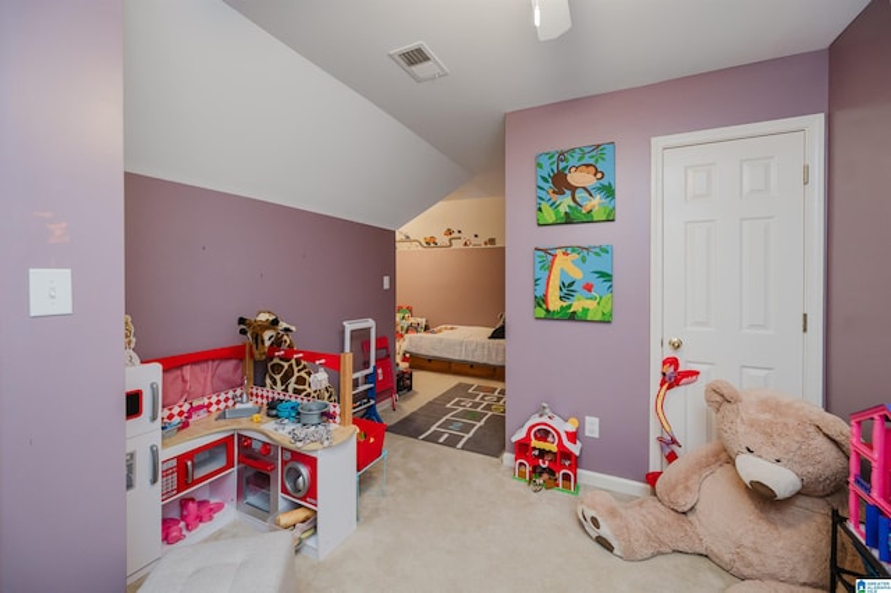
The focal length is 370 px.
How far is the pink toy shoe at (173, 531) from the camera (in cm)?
182.4
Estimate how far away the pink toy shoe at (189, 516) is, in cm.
191.7
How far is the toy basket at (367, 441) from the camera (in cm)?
227.9
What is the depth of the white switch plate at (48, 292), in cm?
98.5
